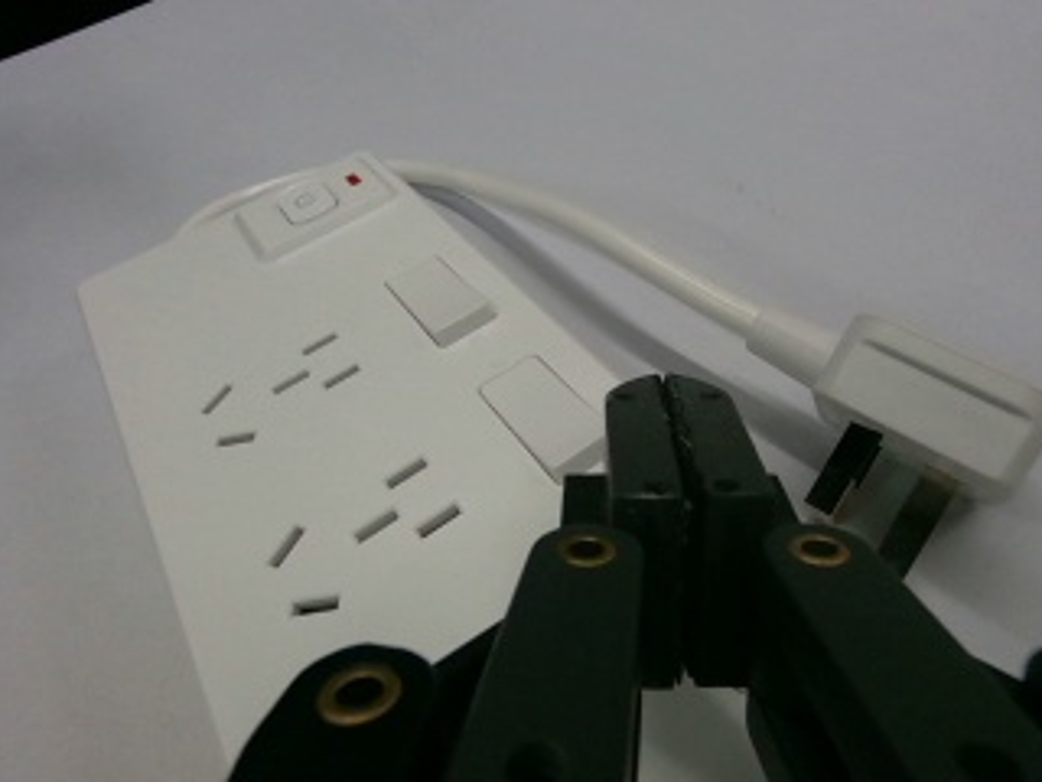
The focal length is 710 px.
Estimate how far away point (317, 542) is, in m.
0.118
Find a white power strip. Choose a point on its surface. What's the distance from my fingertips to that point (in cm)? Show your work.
Where the fingertips would meet: pixel (657, 431), depth ≈ 11.2 cm
White power strip: pixel (356, 395), depth ≈ 13.8 cm
Forward = object depth − fingertip depth = 13.8 − 11.2 = 2.6 cm
Right of the fingertips ≈ -5.7 cm
Down from the fingertips ≈ -0.5 cm
Distance = √(forward² + right² + down²) = √(2.6² + (-5.7)² + (-0.5)²) = 6.3 cm
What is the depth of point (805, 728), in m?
0.064
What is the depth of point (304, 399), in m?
0.140
